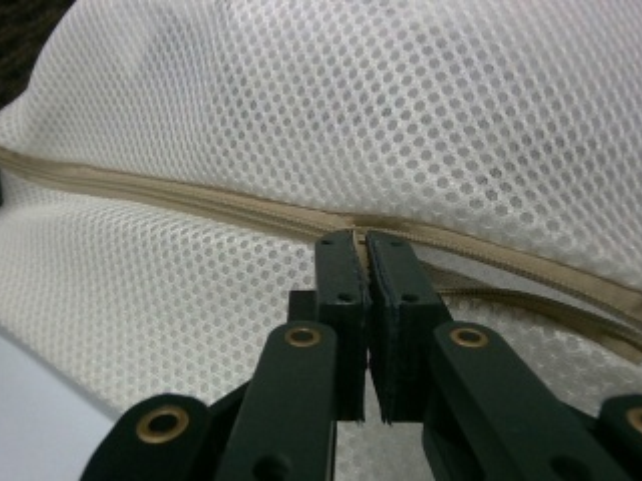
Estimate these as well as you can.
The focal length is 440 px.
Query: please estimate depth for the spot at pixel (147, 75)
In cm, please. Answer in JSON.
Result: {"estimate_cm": 16.6}
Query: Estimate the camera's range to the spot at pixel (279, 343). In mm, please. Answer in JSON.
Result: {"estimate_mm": 68}
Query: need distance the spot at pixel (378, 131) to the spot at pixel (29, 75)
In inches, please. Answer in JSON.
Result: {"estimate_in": 10.0}
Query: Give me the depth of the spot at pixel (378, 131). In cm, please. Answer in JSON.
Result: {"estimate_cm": 10.0}
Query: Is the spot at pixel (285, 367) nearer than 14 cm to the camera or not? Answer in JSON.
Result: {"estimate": true}
